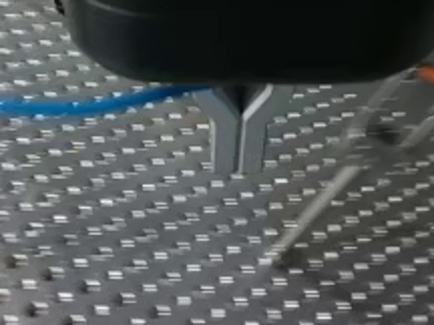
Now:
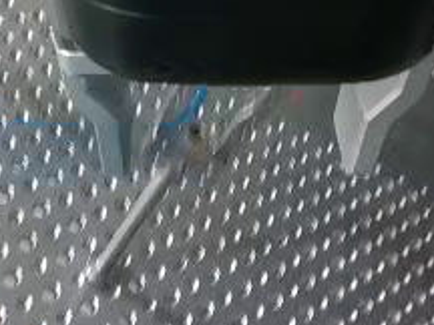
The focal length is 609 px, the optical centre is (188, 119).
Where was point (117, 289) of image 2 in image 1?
[289, 271]
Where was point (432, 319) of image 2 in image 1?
out of view
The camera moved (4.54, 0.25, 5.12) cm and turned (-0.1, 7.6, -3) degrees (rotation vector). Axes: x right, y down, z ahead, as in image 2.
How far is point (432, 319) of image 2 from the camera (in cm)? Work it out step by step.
Match in image 1: out of view, so can't triangulate
Depth ≈ 38.0 cm
